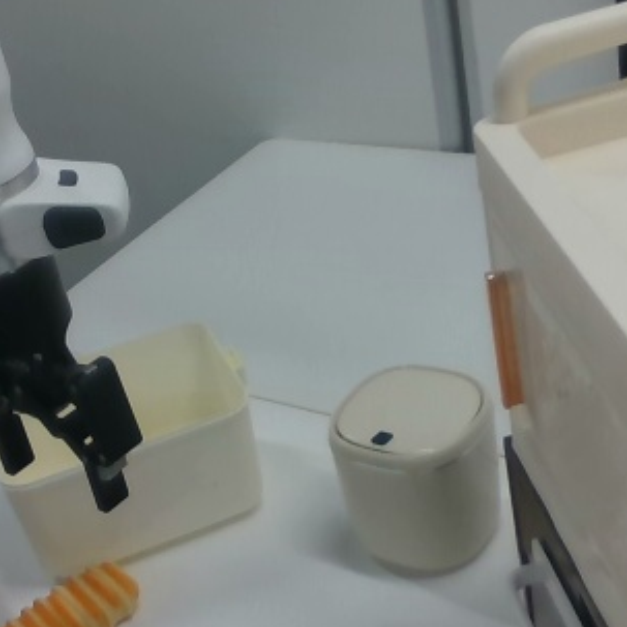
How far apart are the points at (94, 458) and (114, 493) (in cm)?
3.1
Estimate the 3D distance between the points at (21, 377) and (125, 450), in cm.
7.6
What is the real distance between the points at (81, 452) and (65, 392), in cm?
3.7
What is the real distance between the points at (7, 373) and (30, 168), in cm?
13.4
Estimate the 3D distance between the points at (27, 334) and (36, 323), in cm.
0.8
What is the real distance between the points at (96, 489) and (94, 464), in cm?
2.3
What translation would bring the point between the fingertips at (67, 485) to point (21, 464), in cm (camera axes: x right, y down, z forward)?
-3.3, -1.1, 2.6
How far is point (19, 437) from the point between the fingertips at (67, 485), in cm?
4.9
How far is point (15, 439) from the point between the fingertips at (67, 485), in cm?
4.9
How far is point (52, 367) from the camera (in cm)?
72.5
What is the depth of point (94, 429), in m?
0.72
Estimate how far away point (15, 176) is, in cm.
66.9
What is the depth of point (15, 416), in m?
0.82
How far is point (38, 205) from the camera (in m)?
0.67
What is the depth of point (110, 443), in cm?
72.1
